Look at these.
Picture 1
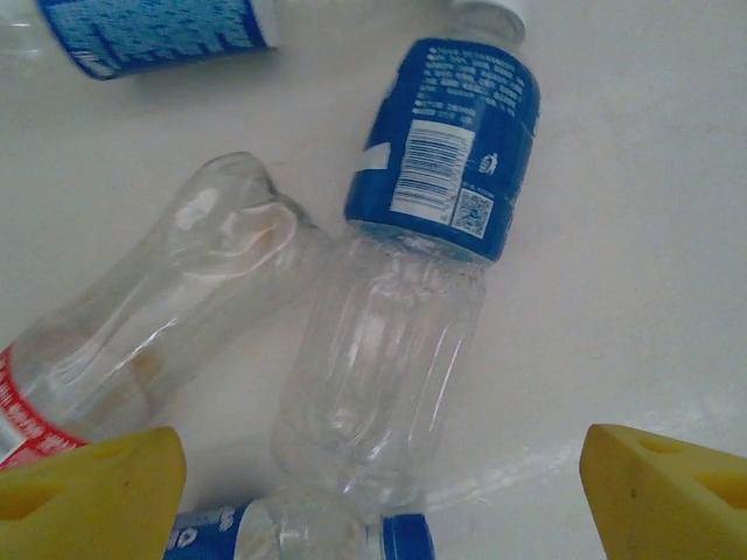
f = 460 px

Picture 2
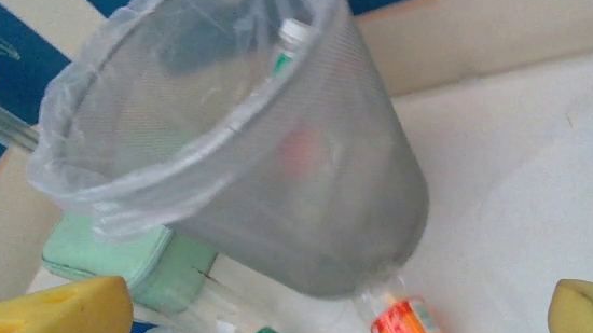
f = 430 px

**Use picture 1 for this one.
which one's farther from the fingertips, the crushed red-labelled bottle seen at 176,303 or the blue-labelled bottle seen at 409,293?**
The crushed red-labelled bottle.

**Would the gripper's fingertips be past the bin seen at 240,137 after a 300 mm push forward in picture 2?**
Yes.

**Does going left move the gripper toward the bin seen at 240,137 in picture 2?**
Yes.

